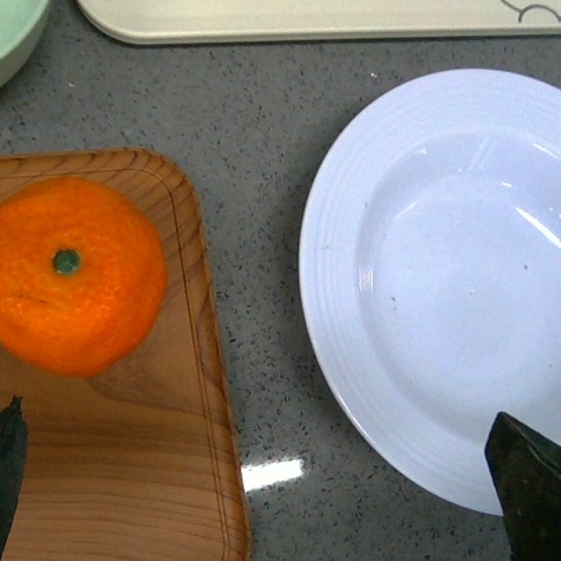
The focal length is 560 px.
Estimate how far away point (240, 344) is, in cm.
26.6
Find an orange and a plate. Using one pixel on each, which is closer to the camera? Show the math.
Orange: at (67, 265), depth ≈ 17.9 cm
Plate: at (473, 270), depth ≈ 29.0 cm
Compare the depths: 17.9 < 29.0
Answer: orange
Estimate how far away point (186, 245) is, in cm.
26.2
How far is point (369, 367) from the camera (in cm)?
25.0
